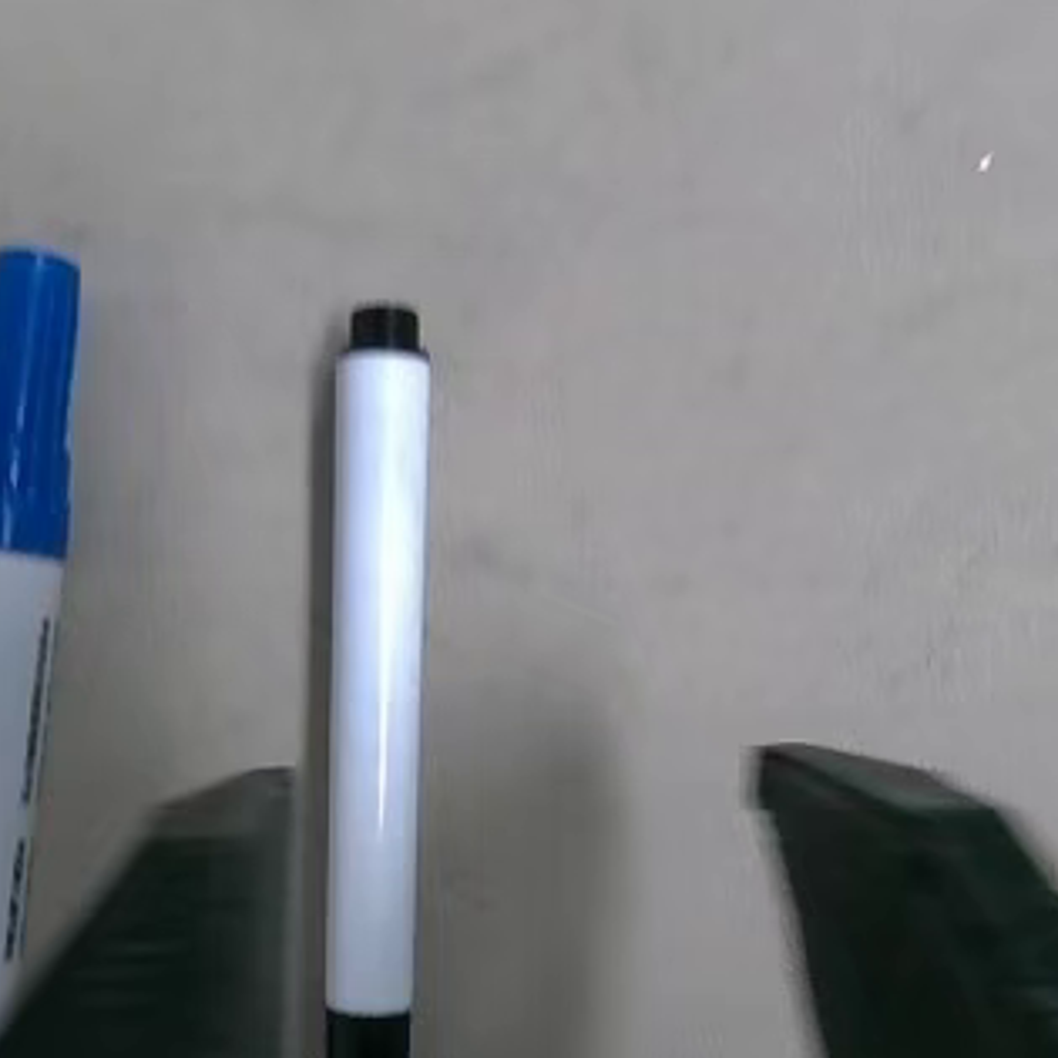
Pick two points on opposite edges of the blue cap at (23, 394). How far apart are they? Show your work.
Real size ≈ 2.9 cm
Endpoints: (1, 548), (44, 249)
Size in pixels = sqrt((44 - 1)^2 + (548 - 249)^2) = 302 px
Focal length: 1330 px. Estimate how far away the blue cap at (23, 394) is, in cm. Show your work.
Distance = focal length * real size / size in pixels = 1330 * 2.9 / 302 = 12.8 cm
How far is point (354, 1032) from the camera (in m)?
0.122
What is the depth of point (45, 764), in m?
0.138
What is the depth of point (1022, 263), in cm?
12.7
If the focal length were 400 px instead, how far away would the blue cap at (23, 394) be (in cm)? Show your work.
Distance = focal length * real size / size in pixels = 400 * 2.9 / 302 = 3.8 cm
